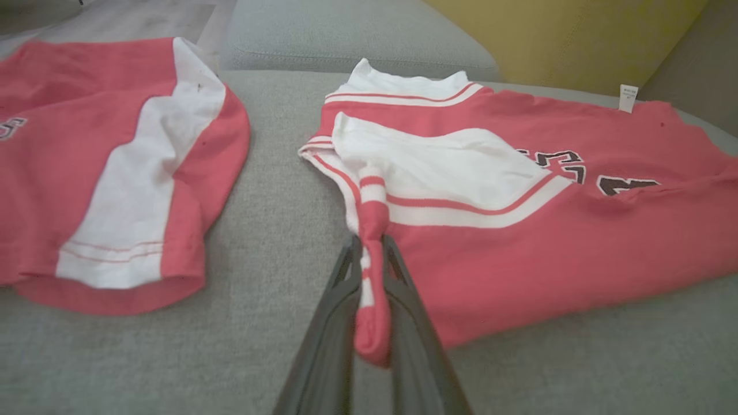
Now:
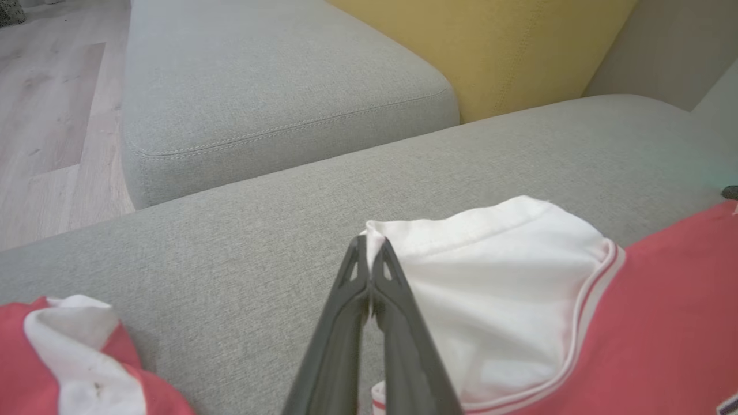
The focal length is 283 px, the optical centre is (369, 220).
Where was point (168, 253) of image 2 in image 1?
[248, 77]
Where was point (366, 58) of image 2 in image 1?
[429, 28]
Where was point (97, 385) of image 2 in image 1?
[199, 85]
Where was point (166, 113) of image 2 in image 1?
[263, 27]
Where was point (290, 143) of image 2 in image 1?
[349, 71]
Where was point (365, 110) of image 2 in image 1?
[415, 62]
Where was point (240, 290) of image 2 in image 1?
[291, 96]
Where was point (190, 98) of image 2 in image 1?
[283, 22]
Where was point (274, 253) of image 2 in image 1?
[318, 88]
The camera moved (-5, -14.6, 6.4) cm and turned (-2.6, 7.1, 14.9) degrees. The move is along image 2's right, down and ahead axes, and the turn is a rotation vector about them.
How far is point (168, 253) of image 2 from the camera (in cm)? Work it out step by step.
In image 1: (248, 77)
Lens distortion: small
With the camera's turn undone = (248, 77) rotated by (2.6, -7.1, -14.9) degrees = (162, 94)
Shift in y = 94 - 253 = -159 px
Pixels from centre = 94 - 220 = -126 px
Depth = (focal length · move down - pixels from centre · move ahead) / shift = (283 · (-14.6) - (-126) · 6.4) / (-159) = (-4131.8 - (-806.4)) / (-159) = -3325.4 / (-159) = 20.9 cm
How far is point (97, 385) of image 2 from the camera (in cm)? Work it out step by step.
In image 1: (199, 85)
Lens distortion: too large to triangulate
Depth by eye ≈ 11.9 cm
